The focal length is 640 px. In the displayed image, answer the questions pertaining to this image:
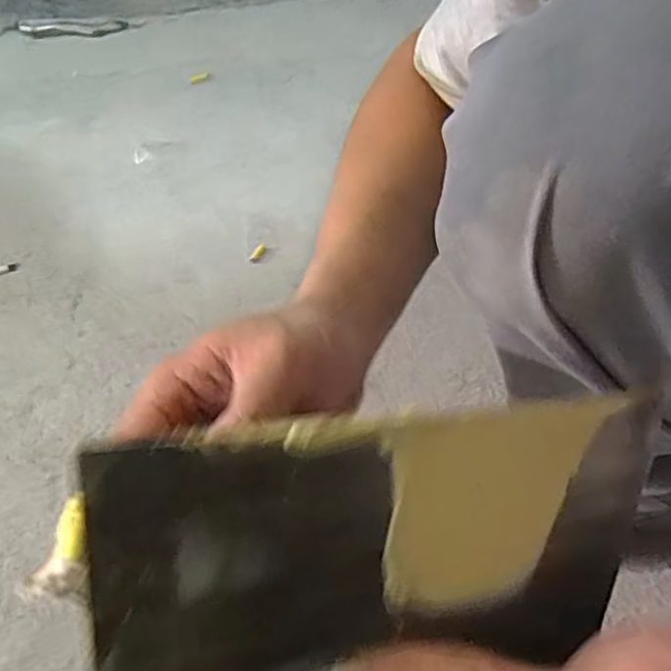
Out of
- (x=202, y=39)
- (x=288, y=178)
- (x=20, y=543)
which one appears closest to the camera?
(x=20, y=543)

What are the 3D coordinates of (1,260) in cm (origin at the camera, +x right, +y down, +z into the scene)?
(-40.4, -8.9, 75.6)

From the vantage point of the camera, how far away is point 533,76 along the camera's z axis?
199 millimetres

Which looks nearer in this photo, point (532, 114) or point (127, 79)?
point (532, 114)

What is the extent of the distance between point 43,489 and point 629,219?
525 mm

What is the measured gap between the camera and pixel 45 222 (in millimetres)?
809

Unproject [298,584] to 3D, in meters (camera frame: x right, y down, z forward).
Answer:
(-0.009, 0.057, 0.142)

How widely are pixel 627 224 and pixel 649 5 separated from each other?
5.9 centimetres

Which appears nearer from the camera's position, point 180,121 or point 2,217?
point 2,217

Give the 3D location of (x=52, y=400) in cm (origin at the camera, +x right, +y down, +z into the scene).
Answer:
(-28.1, 6.5, 61.4)

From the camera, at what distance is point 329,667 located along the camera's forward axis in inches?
5.53

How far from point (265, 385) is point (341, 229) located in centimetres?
12.8

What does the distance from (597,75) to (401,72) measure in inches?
8.89

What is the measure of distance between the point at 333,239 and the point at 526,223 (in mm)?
133

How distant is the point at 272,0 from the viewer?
1227mm

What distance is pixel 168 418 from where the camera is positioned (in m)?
0.234

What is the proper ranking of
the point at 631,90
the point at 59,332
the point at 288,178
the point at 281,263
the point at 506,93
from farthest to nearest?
the point at 288,178 > the point at 281,263 > the point at 59,332 > the point at 506,93 > the point at 631,90

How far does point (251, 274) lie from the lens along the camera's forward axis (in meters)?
0.742

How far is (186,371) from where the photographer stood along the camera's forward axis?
243 mm

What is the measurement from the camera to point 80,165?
89.3 centimetres

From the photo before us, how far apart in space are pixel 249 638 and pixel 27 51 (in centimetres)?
122.5

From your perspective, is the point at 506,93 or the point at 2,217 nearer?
the point at 506,93

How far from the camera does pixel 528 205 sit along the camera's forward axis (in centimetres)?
20.1
